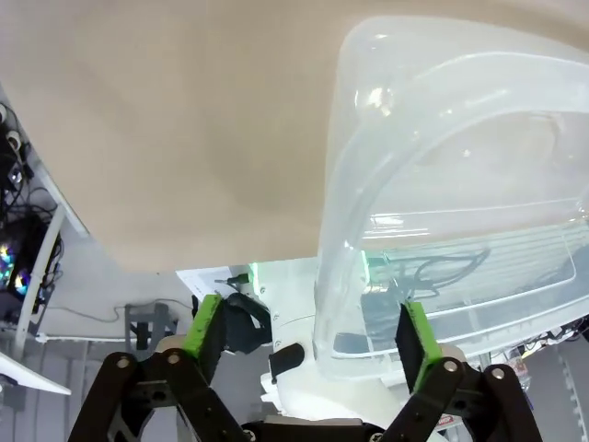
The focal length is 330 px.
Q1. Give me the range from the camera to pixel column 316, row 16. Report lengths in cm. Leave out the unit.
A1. 12.5

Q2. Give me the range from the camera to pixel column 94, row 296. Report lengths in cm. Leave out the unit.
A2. 211.8

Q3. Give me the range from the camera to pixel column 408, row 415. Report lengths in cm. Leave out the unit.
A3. 7.6

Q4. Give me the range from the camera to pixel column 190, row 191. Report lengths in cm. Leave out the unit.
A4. 20.2

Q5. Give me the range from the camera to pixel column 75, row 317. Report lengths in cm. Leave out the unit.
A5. 239.5

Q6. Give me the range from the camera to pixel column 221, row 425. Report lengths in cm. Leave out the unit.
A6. 7.3

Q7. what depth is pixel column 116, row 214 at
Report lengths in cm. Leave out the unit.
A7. 21.0

